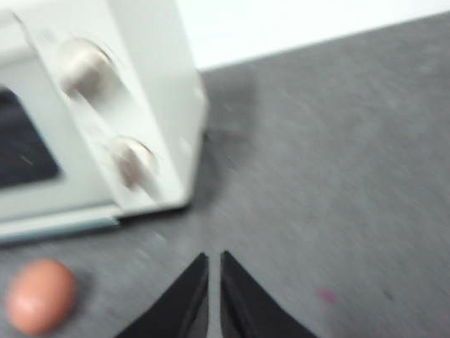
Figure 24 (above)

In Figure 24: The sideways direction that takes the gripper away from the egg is right.
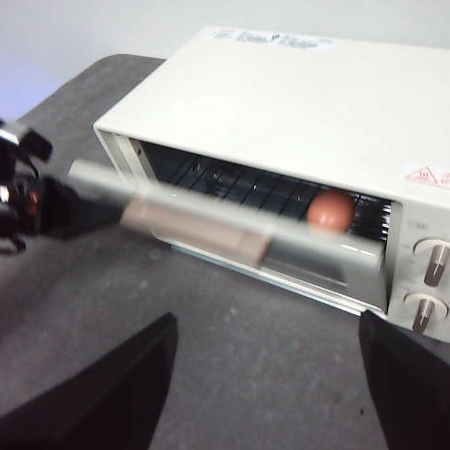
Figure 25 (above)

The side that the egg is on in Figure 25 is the right.
